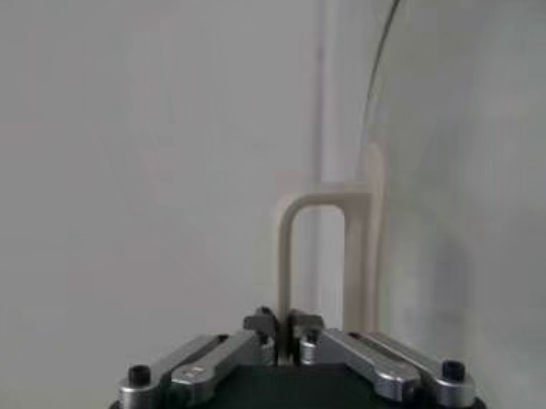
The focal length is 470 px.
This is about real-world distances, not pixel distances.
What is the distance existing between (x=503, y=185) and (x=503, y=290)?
42 millimetres

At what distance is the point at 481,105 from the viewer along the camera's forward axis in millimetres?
209

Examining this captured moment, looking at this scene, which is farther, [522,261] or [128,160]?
[128,160]

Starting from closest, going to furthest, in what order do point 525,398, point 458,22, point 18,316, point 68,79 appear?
point 525,398
point 458,22
point 68,79
point 18,316

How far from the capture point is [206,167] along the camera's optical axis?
0.565m

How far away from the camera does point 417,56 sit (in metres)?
0.279

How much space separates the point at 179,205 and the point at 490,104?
0.423 m

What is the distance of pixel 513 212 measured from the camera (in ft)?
0.613

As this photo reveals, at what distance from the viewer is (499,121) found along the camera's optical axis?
19.7 centimetres

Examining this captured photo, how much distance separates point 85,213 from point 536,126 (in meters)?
0.504

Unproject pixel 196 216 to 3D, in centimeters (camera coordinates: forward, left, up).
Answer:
(57.4, 9.3, -1.5)

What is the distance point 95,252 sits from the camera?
1.871ft

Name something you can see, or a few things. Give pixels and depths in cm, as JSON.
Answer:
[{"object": "cover", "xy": [542, 198], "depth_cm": 17.1}]

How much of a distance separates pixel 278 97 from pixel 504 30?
38.1cm

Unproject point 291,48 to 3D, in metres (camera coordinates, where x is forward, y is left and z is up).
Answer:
(0.550, -0.021, 0.181)

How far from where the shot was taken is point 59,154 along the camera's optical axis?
0.546m

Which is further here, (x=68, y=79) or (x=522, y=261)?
(x=68, y=79)

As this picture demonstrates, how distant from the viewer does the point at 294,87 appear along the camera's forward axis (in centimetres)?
55.8
